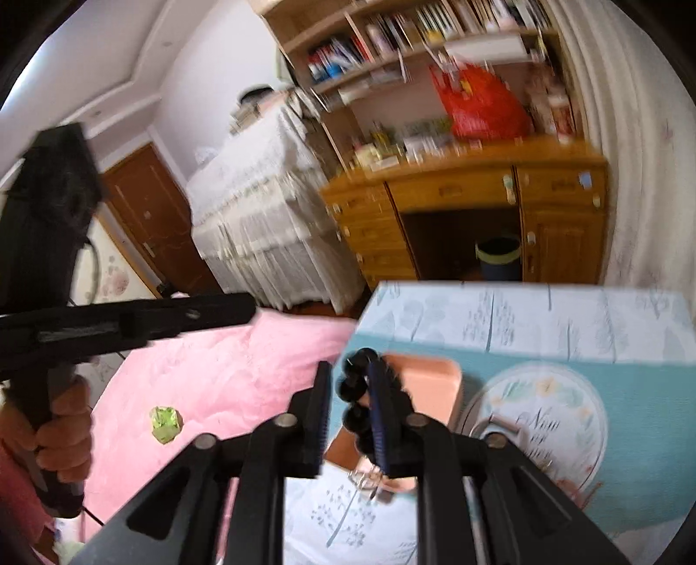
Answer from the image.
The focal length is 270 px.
How far away from the viewer does pixel [207, 383] sit (cm)? Answer in a sentence.

That's 78.0 cm.

Looking at this photo, is pixel [521, 127] or pixel [171, 177] farther from where the picture was taken? Answer in a sentence.

Pixel [171, 177], it's more distant.

Q: distance between pixel [207, 383] and pixel [171, 177] (cm)? Tell me briefly.

299.9 cm or so.

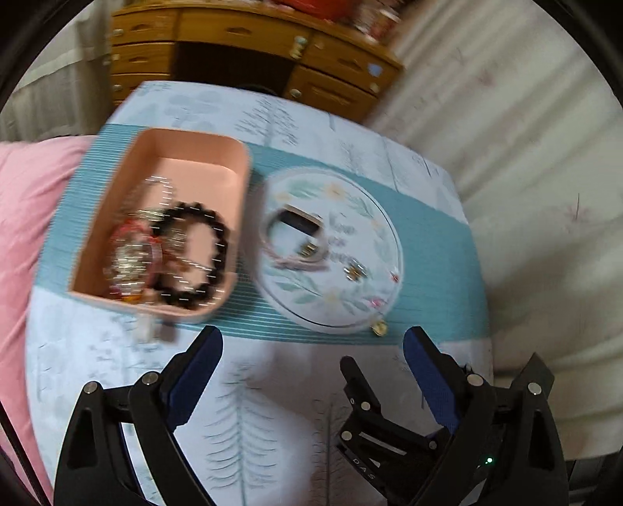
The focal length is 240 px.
How far away from the viewer does pixel [209, 199] sit (cm)? Answer in a sentence.

That's 22.2 cm.

Looking at this photo, is pixel [287, 227] or pixel [178, 217] farther from where the picture was taken? Answer in a sentence.

Pixel [287, 227], it's more distant.

Q: distance between pixel [209, 199] and pixel [178, 217] (cm)? Tell me briefly.

4.4 cm or so.

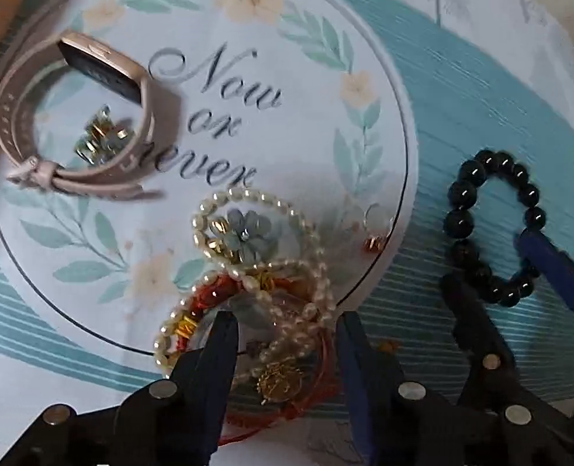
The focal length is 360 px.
How far away from the viewer does pixel [533, 357] sit (cm)? Answer in a sentence.

That's 19.3 cm.

Looking at this photo, is pixel [540, 310] or pixel [232, 76] farther from where the picture was taken? Answer in a sentence.

Pixel [540, 310], it's more distant.

Q: distance between pixel [540, 310] and pixel [517, 202] (cm)? Tell me briefly.

7.7 cm or so.

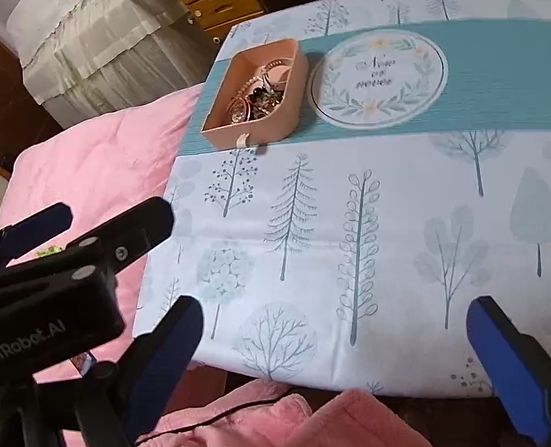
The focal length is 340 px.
How far away from the viewer does pixel [151, 179] sit (cm)? Answer in a sentence.

That's 77.8 cm.

Looking at this photo, is pixel [190, 55] or pixel [530, 39] farther from where the picture was taken? Answer in a sentence.

Pixel [190, 55], it's more distant.

Q: distance between pixel [151, 179] and pixel [343, 119] (cm)? Tell me briefly.

53.7 cm or so.

